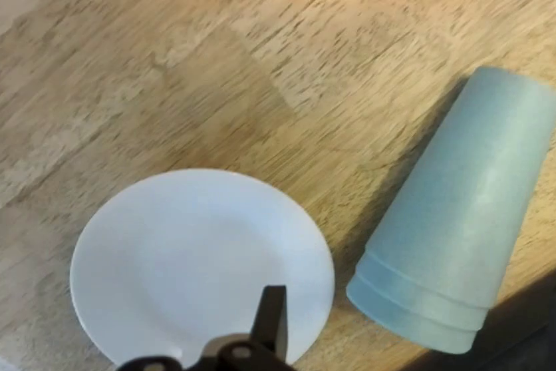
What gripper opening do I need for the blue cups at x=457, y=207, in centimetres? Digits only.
7.1
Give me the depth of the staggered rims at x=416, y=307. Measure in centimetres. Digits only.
27.5
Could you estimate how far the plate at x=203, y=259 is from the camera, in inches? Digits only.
13.0
